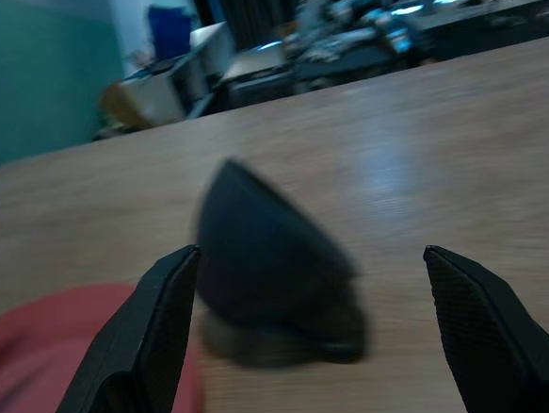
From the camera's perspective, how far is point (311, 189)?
30.4 centimetres

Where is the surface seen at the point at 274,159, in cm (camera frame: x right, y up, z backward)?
(0.0, 4.5, -36.8)

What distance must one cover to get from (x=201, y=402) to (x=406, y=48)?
1.501 meters

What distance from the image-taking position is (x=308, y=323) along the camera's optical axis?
183 millimetres

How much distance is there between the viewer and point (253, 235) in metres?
0.165

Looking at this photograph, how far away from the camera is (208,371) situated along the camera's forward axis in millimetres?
181

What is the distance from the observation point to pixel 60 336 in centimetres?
22.4

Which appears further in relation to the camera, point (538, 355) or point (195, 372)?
point (195, 372)

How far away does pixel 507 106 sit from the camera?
1.085 feet

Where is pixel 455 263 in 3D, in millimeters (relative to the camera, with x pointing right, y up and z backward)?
(44, -14, -93)

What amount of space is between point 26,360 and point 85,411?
0.197 metres

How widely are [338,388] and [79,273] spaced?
0.726ft

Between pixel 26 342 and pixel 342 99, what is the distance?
38.8cm

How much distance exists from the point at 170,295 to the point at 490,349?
0.065 metres

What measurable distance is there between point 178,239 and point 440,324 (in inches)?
8.95

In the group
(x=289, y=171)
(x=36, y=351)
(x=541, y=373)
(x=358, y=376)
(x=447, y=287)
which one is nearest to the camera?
(x=541, y=373)

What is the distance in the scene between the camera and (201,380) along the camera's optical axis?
0.588 feet

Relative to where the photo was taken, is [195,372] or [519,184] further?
[519,184]

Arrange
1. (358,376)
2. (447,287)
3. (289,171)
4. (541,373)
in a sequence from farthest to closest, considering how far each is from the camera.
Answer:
1. (289,171)
2. (358,376)
3. (447,287)
4. (541,373)

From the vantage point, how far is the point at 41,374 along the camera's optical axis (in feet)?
0.659

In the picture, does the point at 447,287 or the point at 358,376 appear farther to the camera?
the point at 358,376

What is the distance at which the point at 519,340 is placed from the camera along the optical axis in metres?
0.069

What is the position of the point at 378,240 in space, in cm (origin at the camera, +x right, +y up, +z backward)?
(6.3, -2.1, -23.0)
